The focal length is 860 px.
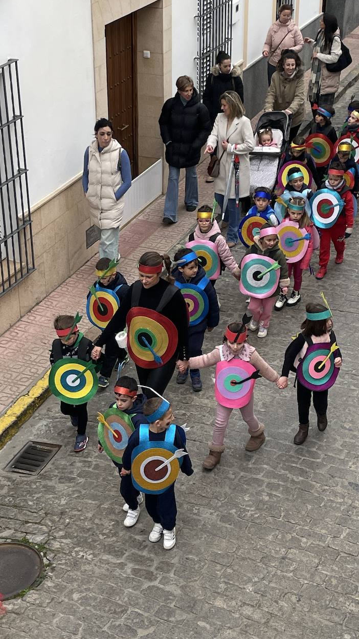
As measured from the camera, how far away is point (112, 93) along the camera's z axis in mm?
11410

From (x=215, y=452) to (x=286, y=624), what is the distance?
180 cm

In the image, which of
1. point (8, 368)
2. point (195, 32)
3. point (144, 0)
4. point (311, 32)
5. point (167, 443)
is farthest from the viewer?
point (311, 32)

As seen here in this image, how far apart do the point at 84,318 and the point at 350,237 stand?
4.18 meters

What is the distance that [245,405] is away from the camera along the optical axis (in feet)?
22.9

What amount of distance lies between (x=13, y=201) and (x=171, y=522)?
408cm

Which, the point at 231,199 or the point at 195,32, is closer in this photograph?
the point at 231,199

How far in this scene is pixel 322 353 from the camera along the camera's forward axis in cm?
707

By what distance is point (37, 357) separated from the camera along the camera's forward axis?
28.4 feet

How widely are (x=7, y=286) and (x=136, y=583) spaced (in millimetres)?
3937

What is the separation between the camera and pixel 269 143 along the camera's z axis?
1142 centimetres

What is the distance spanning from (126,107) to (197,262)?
4897 mm

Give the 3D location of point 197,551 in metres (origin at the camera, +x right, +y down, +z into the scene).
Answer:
(0.13, 1.70, 6.29)

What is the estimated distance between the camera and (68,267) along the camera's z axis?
10217 millimetres

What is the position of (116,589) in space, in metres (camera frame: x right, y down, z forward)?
(-0.43, 1.86, 5.94)

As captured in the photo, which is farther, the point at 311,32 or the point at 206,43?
the point at 311,32

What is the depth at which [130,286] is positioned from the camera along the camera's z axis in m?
6.99

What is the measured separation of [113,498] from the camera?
682 cm

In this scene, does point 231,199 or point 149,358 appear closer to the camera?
point 149,358

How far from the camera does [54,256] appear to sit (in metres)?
9.81

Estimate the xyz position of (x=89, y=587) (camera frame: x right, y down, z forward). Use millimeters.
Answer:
(-624, 1856, 5956)

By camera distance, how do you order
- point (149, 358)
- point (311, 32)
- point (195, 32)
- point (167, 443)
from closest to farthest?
1. point (167, 443)
2. point (149, 358)
3. point (195, 32)
4. point (311, 32)

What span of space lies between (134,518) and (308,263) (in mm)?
4049
